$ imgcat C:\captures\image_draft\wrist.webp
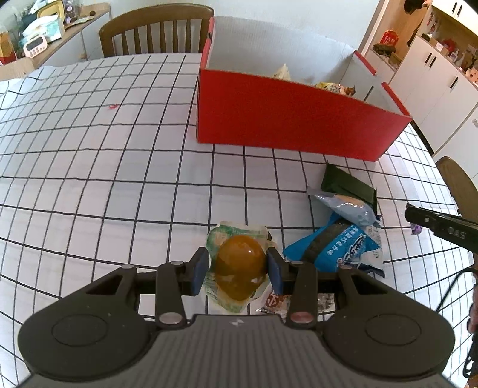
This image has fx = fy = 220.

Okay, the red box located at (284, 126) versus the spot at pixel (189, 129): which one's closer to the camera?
red box located at (284, 126)
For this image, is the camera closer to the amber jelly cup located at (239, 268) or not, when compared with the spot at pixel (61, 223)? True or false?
True
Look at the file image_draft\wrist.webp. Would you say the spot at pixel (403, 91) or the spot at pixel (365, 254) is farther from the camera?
spot at pixel (403, 91)
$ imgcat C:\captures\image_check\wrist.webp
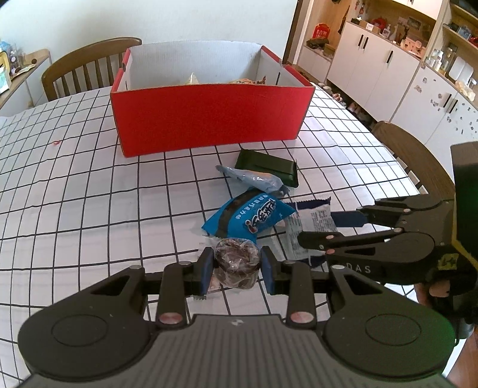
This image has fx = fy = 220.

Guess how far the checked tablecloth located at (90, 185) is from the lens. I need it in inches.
10.1
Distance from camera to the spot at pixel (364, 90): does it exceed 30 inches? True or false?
True
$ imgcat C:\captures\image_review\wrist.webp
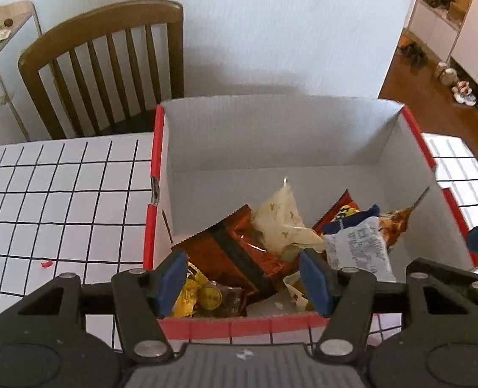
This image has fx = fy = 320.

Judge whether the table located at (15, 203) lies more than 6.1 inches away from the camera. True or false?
True
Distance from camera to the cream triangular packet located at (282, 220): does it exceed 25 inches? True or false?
False
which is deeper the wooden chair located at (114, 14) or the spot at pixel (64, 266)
wooden chair located at (114, 14)
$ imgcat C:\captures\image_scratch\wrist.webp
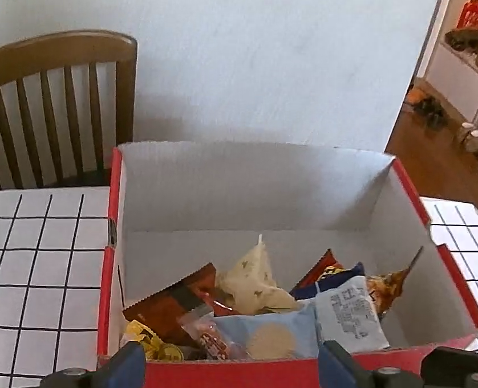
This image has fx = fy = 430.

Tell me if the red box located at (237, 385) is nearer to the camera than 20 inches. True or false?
True
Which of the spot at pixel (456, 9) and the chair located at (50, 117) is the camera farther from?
spot at pixel (456, 9)
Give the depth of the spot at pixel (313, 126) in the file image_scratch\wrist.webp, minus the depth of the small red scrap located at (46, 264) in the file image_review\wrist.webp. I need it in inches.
38.3
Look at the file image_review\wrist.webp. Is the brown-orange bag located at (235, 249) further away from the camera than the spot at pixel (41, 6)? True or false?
False
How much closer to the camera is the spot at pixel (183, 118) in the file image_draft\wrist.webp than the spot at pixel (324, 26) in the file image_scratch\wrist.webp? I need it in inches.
30.3
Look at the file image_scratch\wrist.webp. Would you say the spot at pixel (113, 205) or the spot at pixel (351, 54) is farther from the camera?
spot at pixel (351, 54)
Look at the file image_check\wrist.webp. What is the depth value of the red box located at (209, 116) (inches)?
11.0
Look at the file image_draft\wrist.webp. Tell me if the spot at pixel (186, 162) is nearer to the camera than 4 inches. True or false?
False
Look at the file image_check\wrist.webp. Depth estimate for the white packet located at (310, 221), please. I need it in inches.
9.4
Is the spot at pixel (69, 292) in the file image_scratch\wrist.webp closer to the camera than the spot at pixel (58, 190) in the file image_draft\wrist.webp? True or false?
False
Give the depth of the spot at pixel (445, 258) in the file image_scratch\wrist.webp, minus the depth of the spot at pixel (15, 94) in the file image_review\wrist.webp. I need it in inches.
-13.4
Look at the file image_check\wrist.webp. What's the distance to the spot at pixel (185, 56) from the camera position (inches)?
14.6
